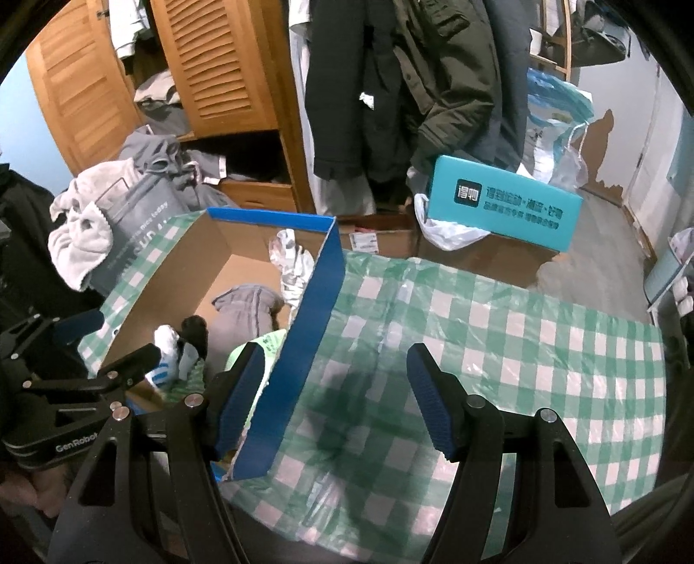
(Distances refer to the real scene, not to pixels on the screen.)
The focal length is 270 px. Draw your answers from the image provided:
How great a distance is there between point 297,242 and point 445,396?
32.2 cm

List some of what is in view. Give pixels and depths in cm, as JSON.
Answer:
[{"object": "tablecloth", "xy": [499, 347], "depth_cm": 30.5}]

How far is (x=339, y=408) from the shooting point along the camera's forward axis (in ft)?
0.919

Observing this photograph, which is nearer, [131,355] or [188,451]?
[188,451]

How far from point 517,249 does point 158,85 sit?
4.337ft

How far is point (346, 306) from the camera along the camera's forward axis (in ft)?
1.228

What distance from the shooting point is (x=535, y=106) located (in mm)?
339

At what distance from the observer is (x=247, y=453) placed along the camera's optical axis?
18.7 cm

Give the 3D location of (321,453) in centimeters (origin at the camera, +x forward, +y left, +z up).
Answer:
(24.9, 1.6, -18.9)

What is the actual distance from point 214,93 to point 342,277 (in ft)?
2.388

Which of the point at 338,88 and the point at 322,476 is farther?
the point at 338,88

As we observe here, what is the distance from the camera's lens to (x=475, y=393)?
0.277 metres

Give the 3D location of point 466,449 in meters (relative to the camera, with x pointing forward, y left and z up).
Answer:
(0.058, -0.037, -0.047)

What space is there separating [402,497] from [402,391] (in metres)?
0.128

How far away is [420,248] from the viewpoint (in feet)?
2.408

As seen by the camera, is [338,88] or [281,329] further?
[338,88]

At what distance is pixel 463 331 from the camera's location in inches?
12.77

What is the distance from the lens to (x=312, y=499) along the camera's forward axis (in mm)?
215
